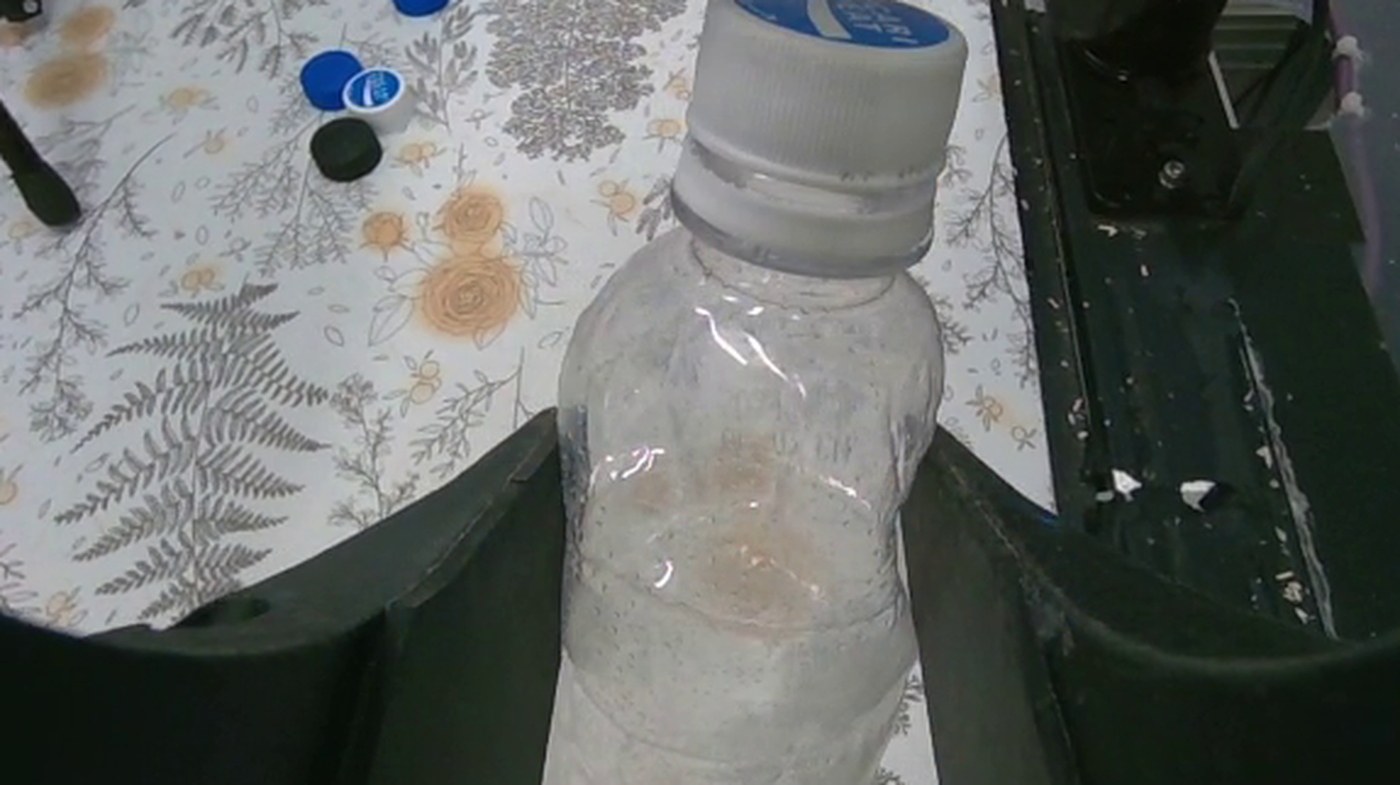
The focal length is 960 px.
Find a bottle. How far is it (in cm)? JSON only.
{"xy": [752, 381], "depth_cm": 11.4}
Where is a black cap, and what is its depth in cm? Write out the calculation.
Location: (345, 145)
Opposite edges: (318, 162), (375, 134)
Apparent size = sqrt((375 - 318)^2 + (162 - 134)^2) = 64 px
Real size ≈ 2.8 cm
Distance = focal length * real size / apparent size = 960 * 2.8 / 64 = 42.0 cm
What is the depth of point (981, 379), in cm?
37.7
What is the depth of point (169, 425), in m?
0.376
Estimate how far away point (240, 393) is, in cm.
38.2
